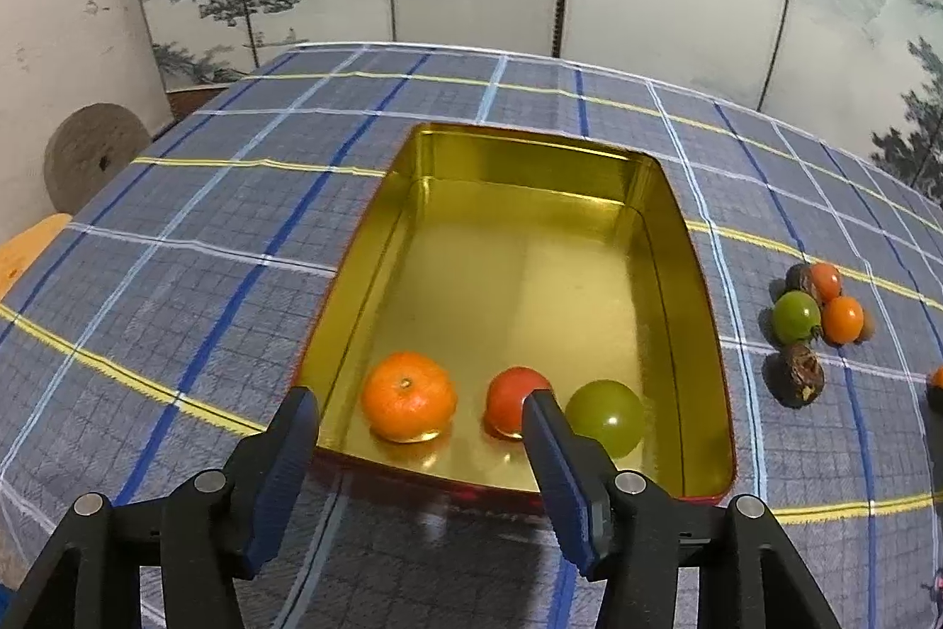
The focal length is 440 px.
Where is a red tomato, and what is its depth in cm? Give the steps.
Position in the image: (516, 383)
Endpoints: (491, 432), (532, 369)
Span in pixels = sqrt((532 - 491)^2 + (432 - 369)^2) = 75 px
Actual span ≈ 3.2 cm
Distance from the camera = focal length * actual span / span in pixels = 440 * 3.2 / 75 = 18.8 cm
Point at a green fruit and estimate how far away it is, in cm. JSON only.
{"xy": [602, 411], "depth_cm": 16.2}
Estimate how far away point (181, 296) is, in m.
0.256
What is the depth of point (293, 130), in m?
0.401
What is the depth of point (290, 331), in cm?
23.5
